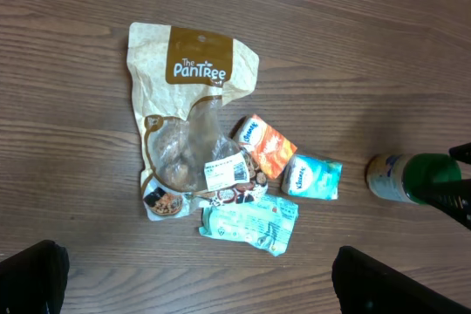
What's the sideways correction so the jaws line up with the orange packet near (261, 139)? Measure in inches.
3.1 in right

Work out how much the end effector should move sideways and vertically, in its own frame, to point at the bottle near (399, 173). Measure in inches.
10.3 in right / 4.2 in down

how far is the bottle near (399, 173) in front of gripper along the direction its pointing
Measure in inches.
9.8 in

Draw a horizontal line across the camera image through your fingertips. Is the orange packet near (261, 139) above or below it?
Above

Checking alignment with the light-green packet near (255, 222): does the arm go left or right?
Right

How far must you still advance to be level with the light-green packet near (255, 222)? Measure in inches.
8.1 in

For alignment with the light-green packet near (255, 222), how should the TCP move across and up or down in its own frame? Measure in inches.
2.8 in right / 5.9 in down

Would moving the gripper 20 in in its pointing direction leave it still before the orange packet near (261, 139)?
No

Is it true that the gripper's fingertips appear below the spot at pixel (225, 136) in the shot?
Yes

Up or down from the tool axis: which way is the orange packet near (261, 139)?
Down

